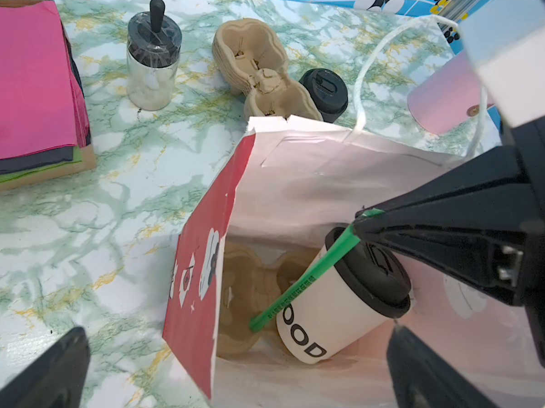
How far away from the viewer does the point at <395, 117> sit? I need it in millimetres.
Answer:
About 621 millimetres.
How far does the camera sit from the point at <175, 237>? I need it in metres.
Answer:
I'd estimate 0.377 metres.
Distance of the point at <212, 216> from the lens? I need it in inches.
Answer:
It's 6.8 inches away.
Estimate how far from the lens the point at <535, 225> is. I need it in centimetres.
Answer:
Its depth is about 12.9 centimetres.
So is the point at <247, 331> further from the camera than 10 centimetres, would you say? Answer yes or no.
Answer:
Yes.
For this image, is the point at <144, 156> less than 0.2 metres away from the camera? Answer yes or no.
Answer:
No.
